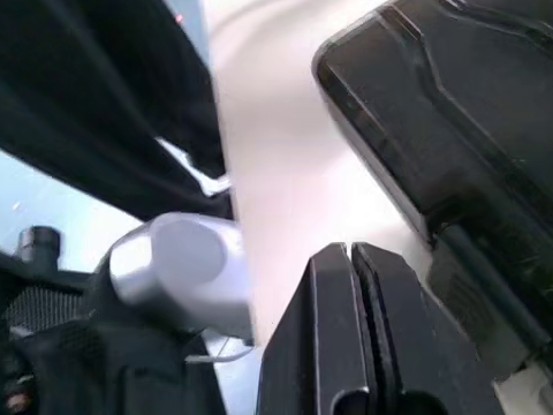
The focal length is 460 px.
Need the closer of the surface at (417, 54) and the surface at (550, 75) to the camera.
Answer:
the surface at (550, 75)
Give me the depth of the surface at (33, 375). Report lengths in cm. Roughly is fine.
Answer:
around 21 centimeters
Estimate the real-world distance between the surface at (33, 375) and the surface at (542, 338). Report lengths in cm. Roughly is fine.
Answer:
around 21 centimeters
